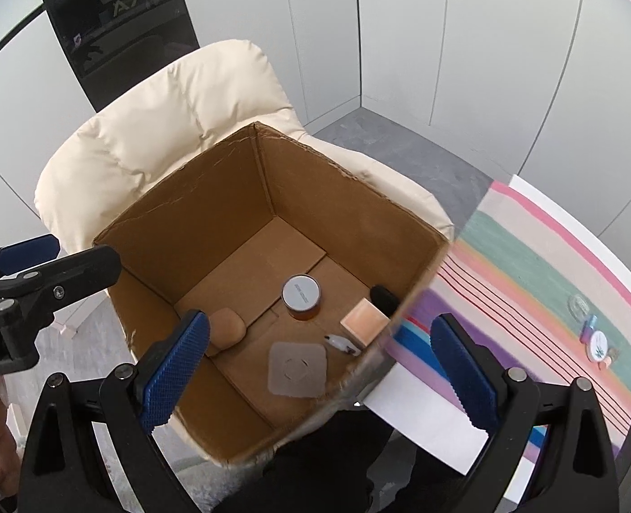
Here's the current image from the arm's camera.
Q: Is point (530,114) or is point (349,165) the farther one from the camera?
A: point (530,114)
Q: How much distance separates the camera from point (380,44), in inches? No need to be exact.
A: 38 inches
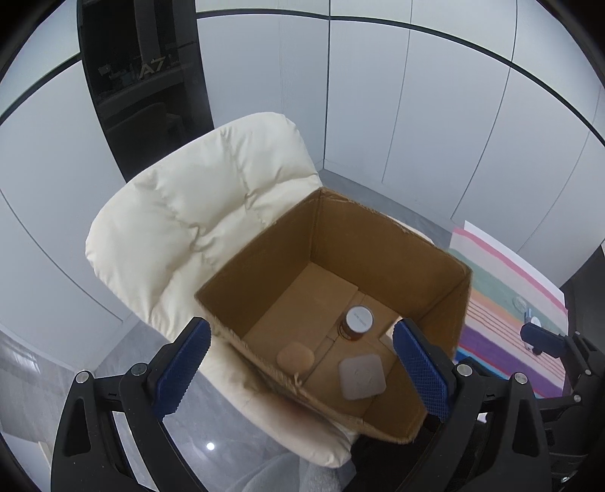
Q: Is point (302,157) or is point (424,255) the farther one from the camera?
A: point (302,157)
Q: How much distance separates the camera from point (445,191), in inches? No need to be exact.
A: 41 inches
